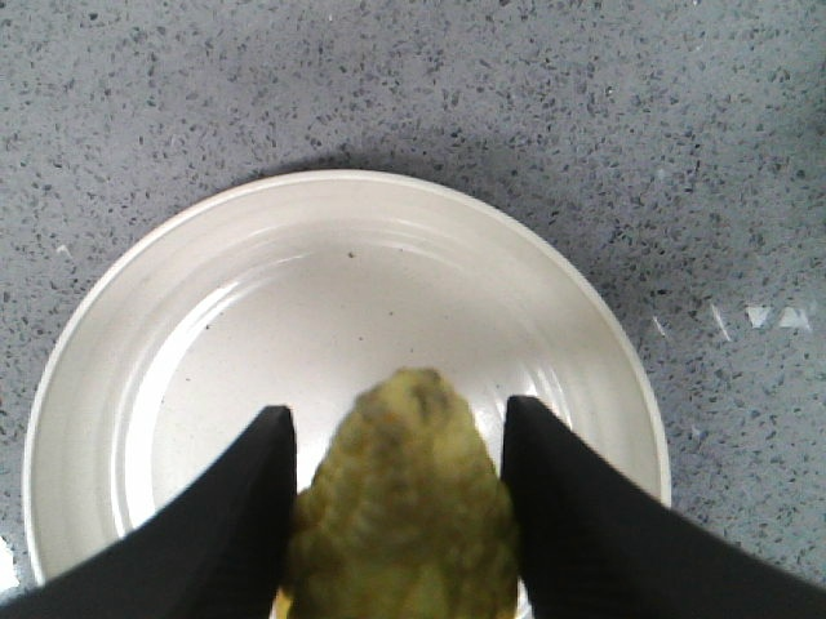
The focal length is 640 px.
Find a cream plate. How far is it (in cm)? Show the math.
Location: (288, 290)
Edge pixels: (38, 393), (615, 322)
Size in pixels = sqrt((615 - 38)**2 + (393 - 322)**2) = 581 px
Real size ~ 18.6 cm
Distance from the camera = focal length * real size / size in pixels = 640 * 18.6 / 581 = 20.5 cm
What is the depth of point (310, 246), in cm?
21.9
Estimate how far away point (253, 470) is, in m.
0.09
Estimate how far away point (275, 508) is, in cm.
10.5
